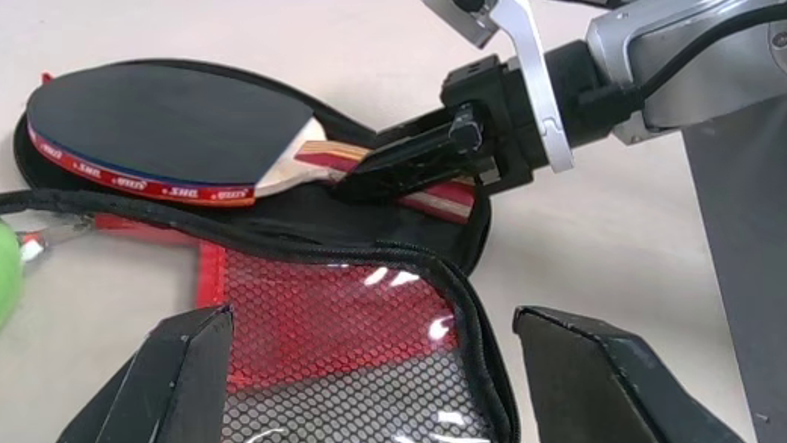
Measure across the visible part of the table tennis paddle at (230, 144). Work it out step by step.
Real span: about 18.3 cm
Edge pixels: (28, 110), (356, 165)
Apparent span = sqrt((356 - 28)^2 + (165 - 110)^2) = 333 px
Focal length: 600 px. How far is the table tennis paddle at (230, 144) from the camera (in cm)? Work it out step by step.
Depth = focal length * real span / apparent span = 600 * 18.3 / 333 = 33.0 cm
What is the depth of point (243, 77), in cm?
41.7
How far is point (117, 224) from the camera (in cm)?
29.1
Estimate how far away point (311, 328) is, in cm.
24.6
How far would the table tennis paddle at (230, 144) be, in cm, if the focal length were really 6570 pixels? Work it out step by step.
Depth = focal length * real span / apparent span = 6570 * 18.3 / 333 = 361.1 cm
